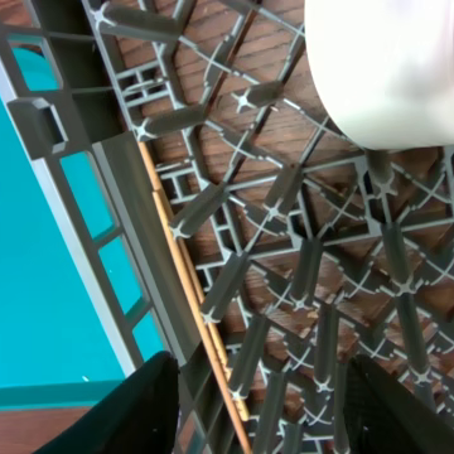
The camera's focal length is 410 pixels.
### Which vertical way does the arm shift, in its camera's picture, to aim straight at the white cup at (415, 63)?
Up.

### What is the separation between the fingertips and the rack at (51, 126)?
0.186m.

### Where is the white cup at (415, 63) left-right relative to the gripper fingers, and how far?
Right: 0.051m.

### How far forward along the gripper's pointing direction does the white cup at (415, 63) sit relative to the gripper's fingertips?
0.072m.

